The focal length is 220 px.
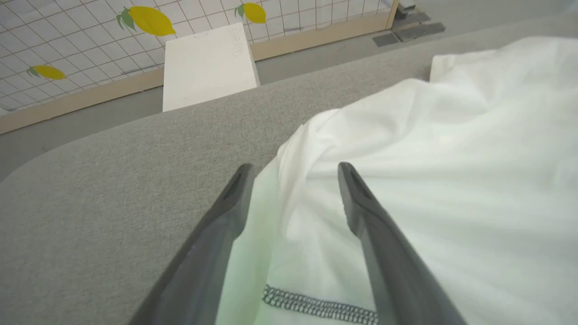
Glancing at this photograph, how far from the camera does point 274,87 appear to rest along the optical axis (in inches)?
8.34

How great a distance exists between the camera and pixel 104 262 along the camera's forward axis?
0.147 m

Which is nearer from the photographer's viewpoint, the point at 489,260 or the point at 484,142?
the point at 489,260

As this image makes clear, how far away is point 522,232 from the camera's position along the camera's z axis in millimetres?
117

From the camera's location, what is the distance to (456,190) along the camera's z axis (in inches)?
5.25

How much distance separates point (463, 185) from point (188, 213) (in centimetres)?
18.1

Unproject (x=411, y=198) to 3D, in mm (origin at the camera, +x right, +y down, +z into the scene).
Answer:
(75, 27, 133)

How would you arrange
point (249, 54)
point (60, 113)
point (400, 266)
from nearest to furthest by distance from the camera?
point (400, 266), point (249, 54), point (60, 113)

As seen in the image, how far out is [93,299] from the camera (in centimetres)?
13.7

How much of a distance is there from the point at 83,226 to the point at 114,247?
38 millimetres

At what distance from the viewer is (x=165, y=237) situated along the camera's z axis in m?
0.148

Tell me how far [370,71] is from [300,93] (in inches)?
2.81

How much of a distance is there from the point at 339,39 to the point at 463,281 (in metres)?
0.773

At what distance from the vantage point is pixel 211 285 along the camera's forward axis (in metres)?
0.063

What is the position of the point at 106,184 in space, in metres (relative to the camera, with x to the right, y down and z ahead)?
(-0.150, 0.025, 0.178)

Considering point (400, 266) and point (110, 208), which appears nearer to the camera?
point (400, 266)

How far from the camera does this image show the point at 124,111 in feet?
2.307

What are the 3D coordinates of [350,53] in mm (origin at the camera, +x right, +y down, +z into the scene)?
(205, -333, 718)

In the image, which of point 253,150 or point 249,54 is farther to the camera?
point 249,54

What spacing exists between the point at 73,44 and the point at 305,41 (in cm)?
63.2

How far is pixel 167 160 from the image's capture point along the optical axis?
0.591 ft

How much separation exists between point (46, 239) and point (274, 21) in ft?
2.173

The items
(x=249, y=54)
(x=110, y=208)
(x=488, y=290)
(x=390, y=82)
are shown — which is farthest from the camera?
(x=249, y=54)
